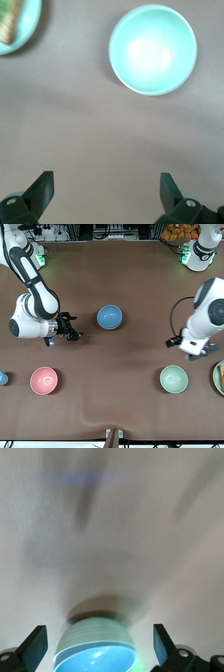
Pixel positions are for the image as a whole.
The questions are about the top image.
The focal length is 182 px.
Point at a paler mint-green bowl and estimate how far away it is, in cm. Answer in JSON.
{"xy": [152, 49], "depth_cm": 32.7}
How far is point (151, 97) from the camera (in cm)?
35.8
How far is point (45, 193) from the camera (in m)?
0.135
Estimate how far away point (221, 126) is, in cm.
36.3
